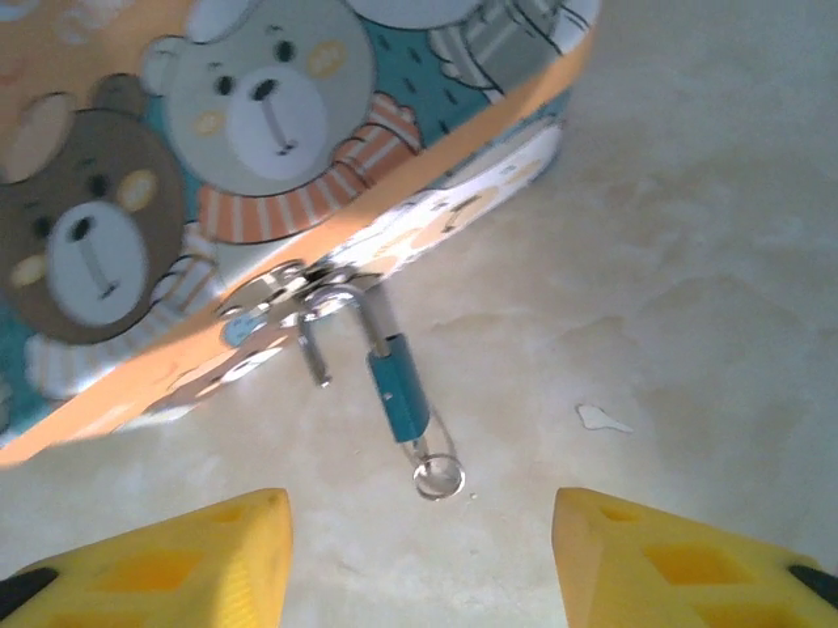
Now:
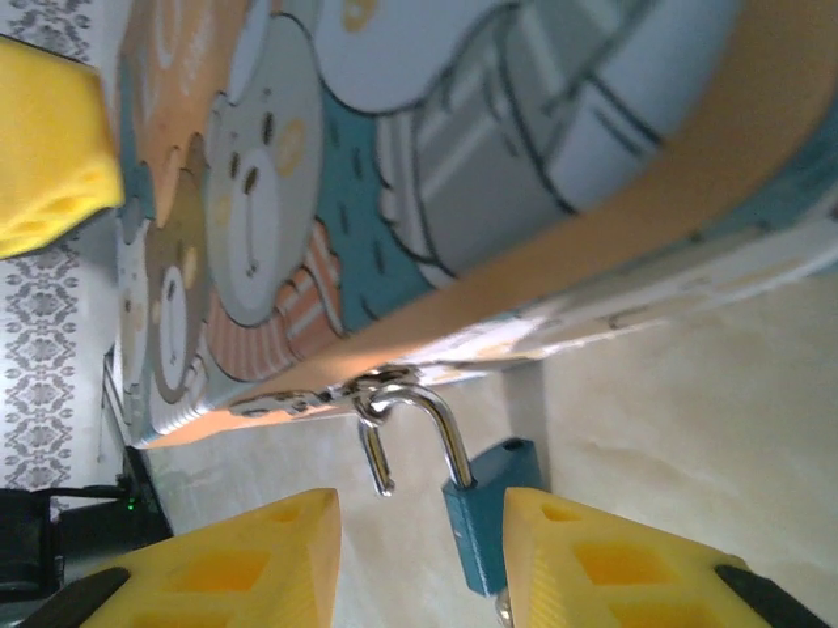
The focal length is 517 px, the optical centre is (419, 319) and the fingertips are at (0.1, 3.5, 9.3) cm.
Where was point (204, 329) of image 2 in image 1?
[195, 227]
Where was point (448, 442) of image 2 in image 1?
[368, 327]
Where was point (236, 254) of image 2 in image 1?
[252, 146]
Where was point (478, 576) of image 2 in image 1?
[408, 428]
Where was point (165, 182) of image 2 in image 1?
[25, 134]
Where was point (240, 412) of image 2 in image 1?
[219, 314]
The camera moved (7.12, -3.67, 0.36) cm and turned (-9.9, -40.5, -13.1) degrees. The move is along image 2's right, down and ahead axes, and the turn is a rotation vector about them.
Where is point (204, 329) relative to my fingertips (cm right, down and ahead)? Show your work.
In image 1: (195, 227)
Lens distortion: small
Corrected for the turn = (195, 227) rotated by (9.9, 40.5, 13.1) degrees = (613, 125)
Shift in x = 613 − 204 = 409 px
Pixels from centre = 613 − 419 = 194 px
Depth = (focal length × move right − pixels from centre × move ahead) ÷ shift = (517 × 7.12 − 194 × 0.36) ÷ 409 = (3681.04 − 69.84) ÷ 409 = 3611.2 ÷ 409 = 8.8 cm
Right of the camera = (x − centre x) × depth ÷ focal length = (204 − 419) × 8.8 ÷ 517 = -3.7 cm
Down from the camera = (y − centre y) × depth ÷ focal length = (329 − 319) × 8.8 ÷ 517 = 0.2 cm
From the fingertips = (right, down, depth) − fingertips = (-3.7, 0.2, 8.8) − (0.1, 3.5, 9.3) = (-3.8, -3.3, -0.5) cm
Between the fingers? no
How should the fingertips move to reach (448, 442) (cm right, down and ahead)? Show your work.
In image 1: (368, 327)
Lens distortion: small
Corrected for the turn = (368, 327) rotated by (9.9, 40.5, 13.1) degrees = (791, 261)
Shift in x = 791 − 448 = 343 px
Pixels from centre = 791 − 419 = 372 px
Depth = (focal length × move right − pixels from centre × move ahead) ÷ shift = (517 × 7.12 − 372 × 0.36) ÷ 343 = (3681.04 − 133.92) ÷ 343 = 3547.12 ÷ 343 = 10.3 cm
Right of the camera = (x − centre x) × depth ÷ focal length = (448 − 419) × 10.3 ÷ 517 = 0.6 cm
Down from the camera = (y − centre y) × depth ÷ focal length = (442 − 319) × 10.3 ÷ 517 = 2.5 cm
From the fingertips = (right, down, depth) − fingertips = (0.6, 2.5, 10.3) − (0.1, 3.5, 9.3) = (0.5, -1.0, 1.0) cm
Between the fingers? maybe
